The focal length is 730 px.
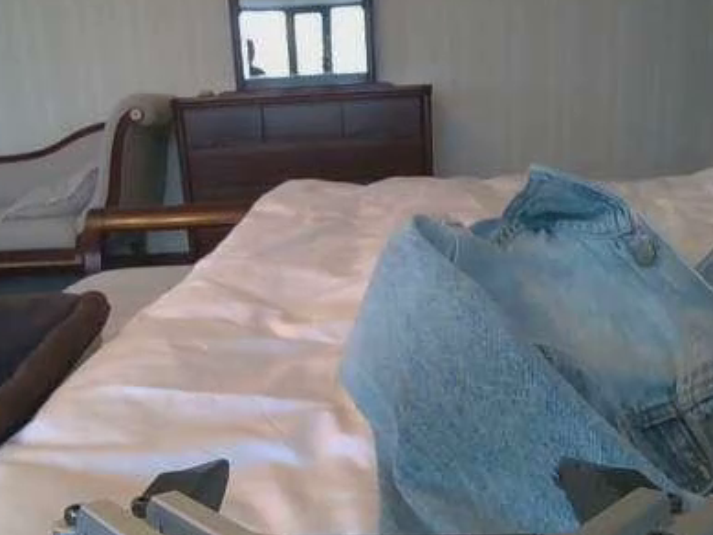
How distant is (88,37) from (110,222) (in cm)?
211.1

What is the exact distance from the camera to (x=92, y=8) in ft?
11.702

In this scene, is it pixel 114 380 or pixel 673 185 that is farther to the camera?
pixel 673 185

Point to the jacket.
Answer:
[592,325]

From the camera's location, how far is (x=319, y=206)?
1.455 m

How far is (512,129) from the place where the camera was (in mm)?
3739

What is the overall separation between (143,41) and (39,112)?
0.648 metres

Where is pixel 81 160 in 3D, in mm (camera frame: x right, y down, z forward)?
(-1346, -521, 3564)

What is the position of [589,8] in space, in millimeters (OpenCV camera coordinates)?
(1142, -1270, 3614)

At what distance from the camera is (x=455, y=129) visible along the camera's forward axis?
12.255ft

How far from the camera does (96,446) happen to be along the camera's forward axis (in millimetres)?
430

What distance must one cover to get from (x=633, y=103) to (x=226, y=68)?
6.752ft

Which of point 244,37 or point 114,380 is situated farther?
point 244,37

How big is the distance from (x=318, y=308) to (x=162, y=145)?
280.0 centimetres

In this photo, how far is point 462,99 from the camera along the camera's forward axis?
370.3cm

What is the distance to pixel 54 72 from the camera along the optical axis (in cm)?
363.0

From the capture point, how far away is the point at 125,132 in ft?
9.854

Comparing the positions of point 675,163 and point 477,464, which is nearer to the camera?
point 477,464
